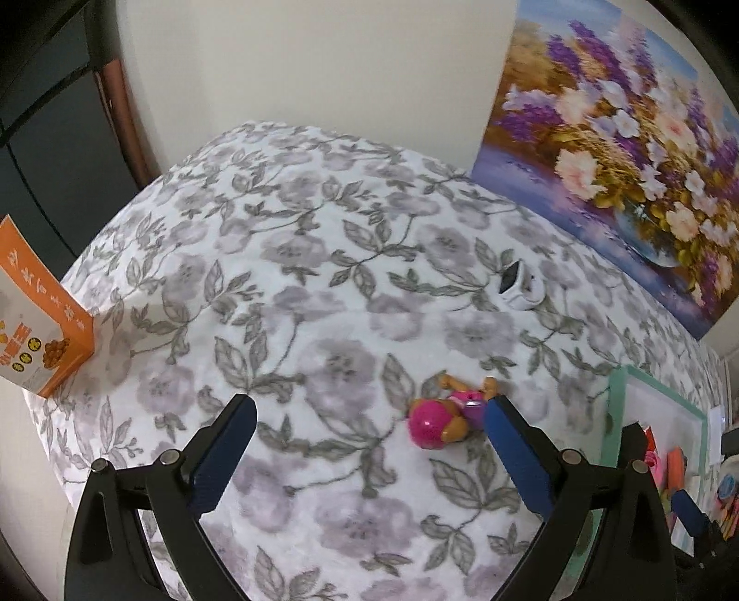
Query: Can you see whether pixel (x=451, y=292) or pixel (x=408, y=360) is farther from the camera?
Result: pixel (x=451, y=292)
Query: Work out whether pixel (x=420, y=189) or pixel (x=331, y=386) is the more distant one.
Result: pixel (x=420, y=189)
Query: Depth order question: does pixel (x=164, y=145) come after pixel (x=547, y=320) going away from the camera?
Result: yes
